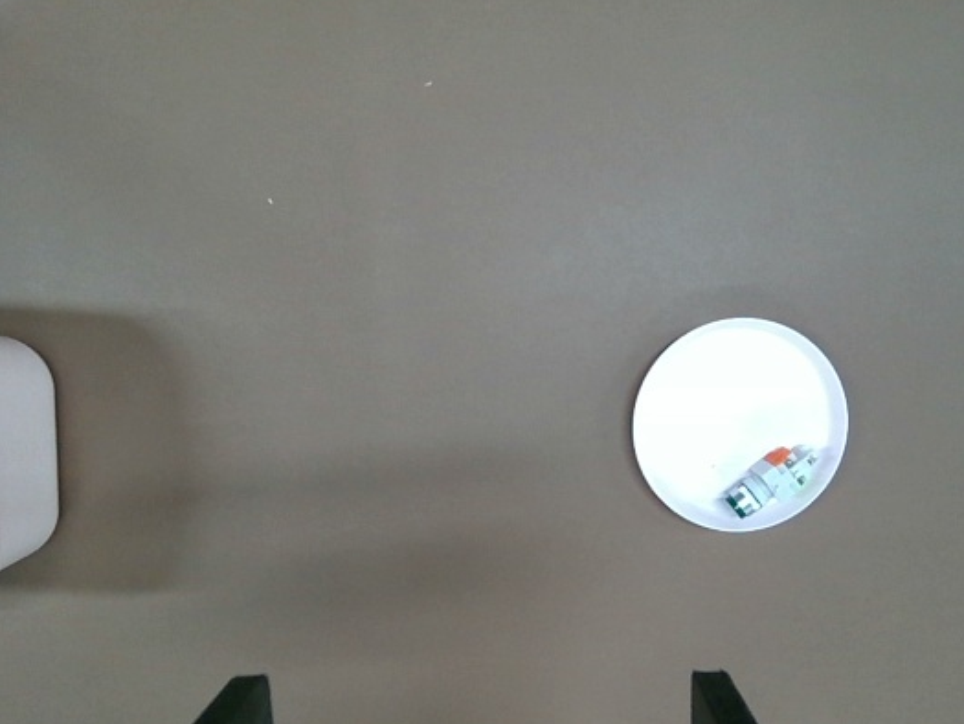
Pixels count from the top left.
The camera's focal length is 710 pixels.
the white plate at (742, 386) real width:
7 inches.
the white plate at (742, 386) depth:
24 inches.
